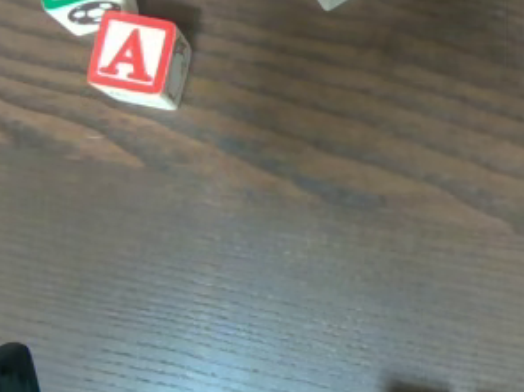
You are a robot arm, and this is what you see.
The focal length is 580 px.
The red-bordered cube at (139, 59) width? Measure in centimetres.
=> Approximately 3.6 cm
